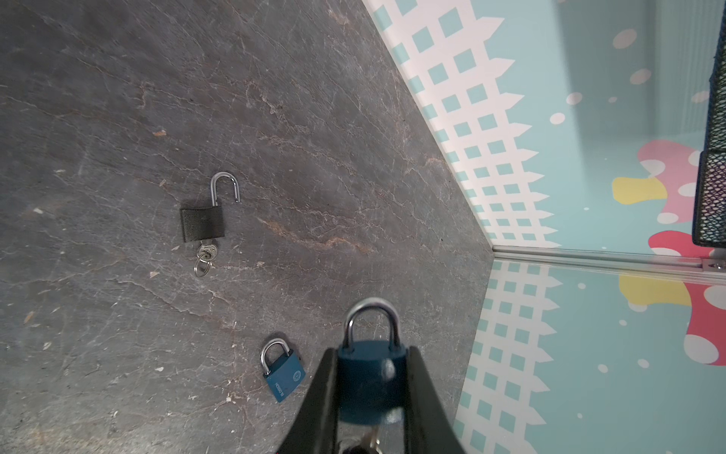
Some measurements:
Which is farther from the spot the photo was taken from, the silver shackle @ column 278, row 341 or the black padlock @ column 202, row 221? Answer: the silver shackle
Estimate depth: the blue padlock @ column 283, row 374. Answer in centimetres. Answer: 28 cm
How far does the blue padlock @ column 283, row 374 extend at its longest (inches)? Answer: 2 in
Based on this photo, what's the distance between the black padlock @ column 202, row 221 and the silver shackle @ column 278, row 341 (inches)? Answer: 6 in
